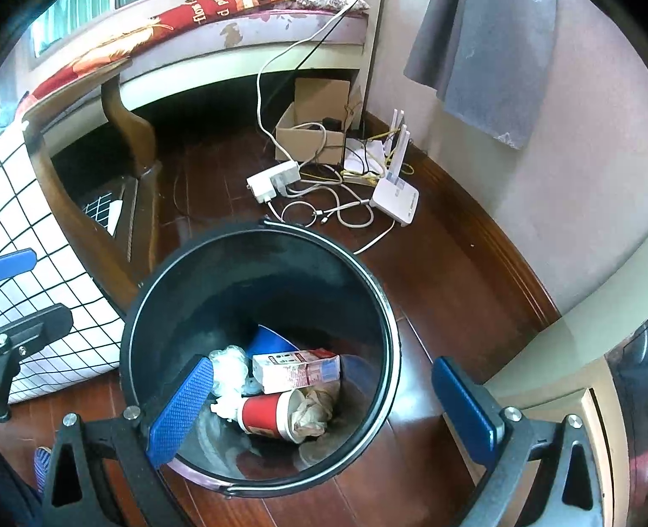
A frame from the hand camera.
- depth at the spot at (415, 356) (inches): 17
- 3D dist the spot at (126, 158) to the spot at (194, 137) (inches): 15
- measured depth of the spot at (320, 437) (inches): 10
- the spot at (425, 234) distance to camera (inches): 24
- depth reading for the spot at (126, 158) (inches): 21
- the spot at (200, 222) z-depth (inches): 23
